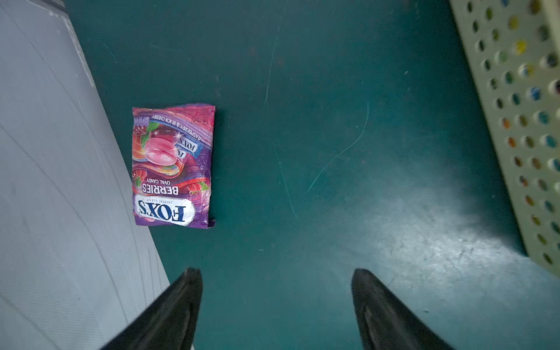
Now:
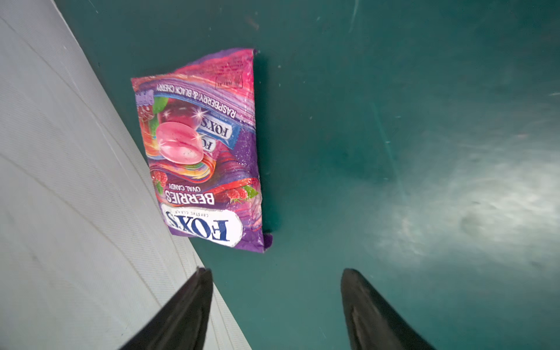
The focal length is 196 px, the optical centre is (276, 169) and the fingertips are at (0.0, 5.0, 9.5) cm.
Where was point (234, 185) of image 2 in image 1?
[193, 181]
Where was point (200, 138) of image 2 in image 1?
[176, 150]
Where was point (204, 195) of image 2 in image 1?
[171, 187]
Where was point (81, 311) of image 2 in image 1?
[51, 272]
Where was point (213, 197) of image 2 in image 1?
[178, 189]
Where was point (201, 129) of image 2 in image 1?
[178, 144]
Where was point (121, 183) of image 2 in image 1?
[100, 181]
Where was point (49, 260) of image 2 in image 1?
[35, 227]
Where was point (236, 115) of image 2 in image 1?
[201, 139]
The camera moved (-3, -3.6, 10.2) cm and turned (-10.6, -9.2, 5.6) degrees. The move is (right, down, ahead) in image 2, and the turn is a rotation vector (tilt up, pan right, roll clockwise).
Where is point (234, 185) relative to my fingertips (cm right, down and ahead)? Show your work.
In image 1: (193, 181)
Lens distortion: small
Corrected for the turn = (193, 181) rotated by (10.6, 9.2, -5.6) degrees = (228, 151)
Parallax in y = 151 - 185 = -34 px
Pixels from centre = 151 - 169 = -18 px
Depth = (focal length · move down - pixels from centre · move ahead) / parallax = (196 · (-3.6) - (-18) · 10.2) / (-34) = (-705.6 - (-183.6)) / (-34) = -522 / (-34) = 15.4 cm
Right of the camera = (x - centre x) · depth / focal length = (234 - 276) · 15.4 / 196 = -3.3 cm
Down from the camera = (y - centre y) · depth / focal length = (185 - 169) · 15.4 / 196 = 1.3 cm
Offset = (right, down, depth) - fingertips = (-3.3, 1.3, 15.4) - (0.0, 5.0, 9.5) = (-3.3, -3.7, 5.9) cm
Would closing now pinch that exact spot? no
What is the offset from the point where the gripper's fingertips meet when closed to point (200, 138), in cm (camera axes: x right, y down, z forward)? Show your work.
In image 1: (176, 150)
Lens distortion: small
Corrected for the turn = (176, 150) rotated by (10.6, 9.2, -5.6) degrees = (208, 123)
Parallax in y = 123 - 138 = -15 px
Pixels from centre = 123 - 169 = -46 px
Depth = (focal length · move down - pixels from centre · move ahead) / parallax = (196 · (-3.6) - (-46) · 10.2) / (-15) = (-705.6 - (-469.2)) / (-15) = -236.4 / (-15) = 15.8 cm
Right of the camera ≈ -6.1 cm
Down from the camera ≈ -2.3 cm
Offset = (right, down, depth) - fingertips = (-6.1, -2.3, 15.8) - (0.0, 5.0, 9.5) = (-6.1, -7.3, 6.3) cm
Would closing now pinch that exact spot? no
